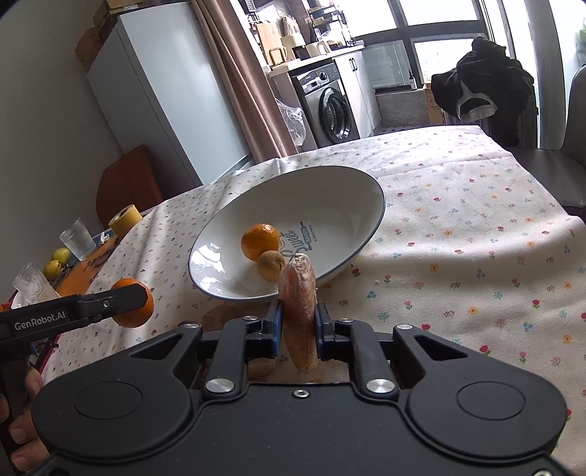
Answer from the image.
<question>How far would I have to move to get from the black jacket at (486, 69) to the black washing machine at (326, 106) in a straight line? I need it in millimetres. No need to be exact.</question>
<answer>1162</answer>
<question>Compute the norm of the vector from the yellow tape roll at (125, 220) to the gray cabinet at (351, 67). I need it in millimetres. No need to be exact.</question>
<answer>2233</answer>
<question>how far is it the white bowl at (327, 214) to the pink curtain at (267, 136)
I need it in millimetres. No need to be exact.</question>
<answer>1053</answer>
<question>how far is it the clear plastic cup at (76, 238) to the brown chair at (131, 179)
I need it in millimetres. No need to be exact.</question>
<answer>565</answer>
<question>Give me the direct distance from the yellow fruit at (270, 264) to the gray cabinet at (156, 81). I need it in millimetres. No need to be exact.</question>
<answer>991</answer>
